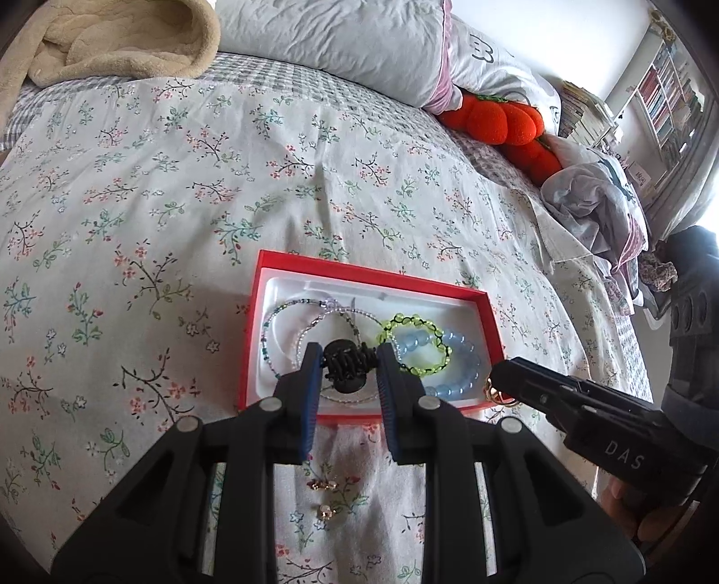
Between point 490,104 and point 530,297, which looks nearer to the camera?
point 530,297

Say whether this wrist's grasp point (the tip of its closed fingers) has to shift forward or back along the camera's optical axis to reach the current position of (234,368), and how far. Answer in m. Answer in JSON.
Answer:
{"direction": "forward", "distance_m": 0.036}

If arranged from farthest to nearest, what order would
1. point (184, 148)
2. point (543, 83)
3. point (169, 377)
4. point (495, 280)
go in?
point (543, 83), point (495, 280), point (184, 148), point (169, 377)

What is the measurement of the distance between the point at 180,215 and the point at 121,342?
0.124m

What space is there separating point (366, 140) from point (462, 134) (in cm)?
49.5

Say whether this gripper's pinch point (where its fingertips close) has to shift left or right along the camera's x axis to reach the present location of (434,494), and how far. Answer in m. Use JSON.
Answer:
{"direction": "right", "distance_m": 0.020}

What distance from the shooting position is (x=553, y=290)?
15.29 inches

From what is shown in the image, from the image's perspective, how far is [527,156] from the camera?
0.643 meters

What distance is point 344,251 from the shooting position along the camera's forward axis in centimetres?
24.8

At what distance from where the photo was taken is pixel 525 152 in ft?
2.102

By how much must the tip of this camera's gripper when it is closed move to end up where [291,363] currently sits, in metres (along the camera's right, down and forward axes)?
(-0.031, 0.010, 0.018)

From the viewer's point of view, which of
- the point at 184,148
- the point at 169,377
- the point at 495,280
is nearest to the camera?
the point at 169,377

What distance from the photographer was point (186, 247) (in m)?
0.193

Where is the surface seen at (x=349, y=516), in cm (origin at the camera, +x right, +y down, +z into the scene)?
(0.2, 15.4, 13.4)

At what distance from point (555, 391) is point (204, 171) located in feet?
1.170

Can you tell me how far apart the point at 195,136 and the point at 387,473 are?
0.404m

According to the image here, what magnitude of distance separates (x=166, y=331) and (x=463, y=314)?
219mm

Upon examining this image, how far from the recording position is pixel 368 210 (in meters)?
0.308

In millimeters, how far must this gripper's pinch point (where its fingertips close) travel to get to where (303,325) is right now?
45

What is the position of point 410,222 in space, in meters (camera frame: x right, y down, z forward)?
(0.078, -0.076, 0.332)

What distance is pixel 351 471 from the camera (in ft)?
0.500

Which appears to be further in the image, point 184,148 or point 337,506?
point 184,148

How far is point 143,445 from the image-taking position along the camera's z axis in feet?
0.362

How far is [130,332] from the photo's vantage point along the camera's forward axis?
14.1cm

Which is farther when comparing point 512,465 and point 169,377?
point 169,377

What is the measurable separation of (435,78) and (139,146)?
61.1 cm

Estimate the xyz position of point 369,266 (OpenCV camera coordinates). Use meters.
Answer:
(0.020, -0.015, 0.250)
